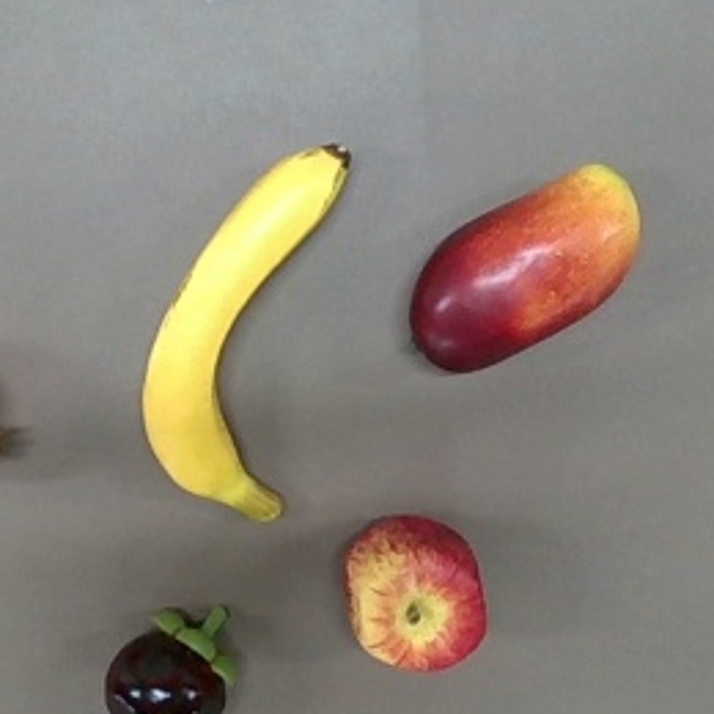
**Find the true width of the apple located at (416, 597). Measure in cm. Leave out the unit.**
6

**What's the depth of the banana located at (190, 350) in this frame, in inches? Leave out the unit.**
20

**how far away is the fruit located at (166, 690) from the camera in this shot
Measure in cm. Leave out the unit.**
52

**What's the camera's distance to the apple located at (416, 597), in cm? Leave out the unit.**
50

